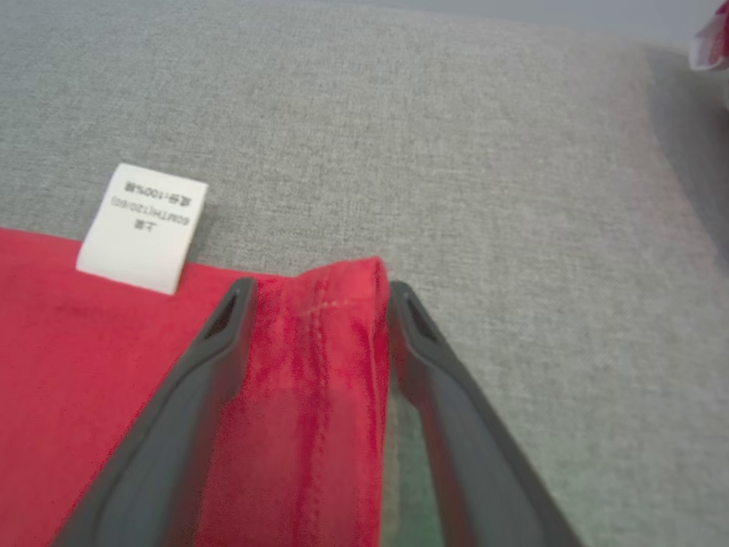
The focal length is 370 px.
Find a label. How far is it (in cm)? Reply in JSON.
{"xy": [148, 213], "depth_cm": 9.6}
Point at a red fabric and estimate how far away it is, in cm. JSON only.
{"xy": [10, 354], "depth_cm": 8.8}
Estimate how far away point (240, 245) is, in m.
0.108
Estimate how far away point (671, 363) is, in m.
0.097
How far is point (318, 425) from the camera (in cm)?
8.2
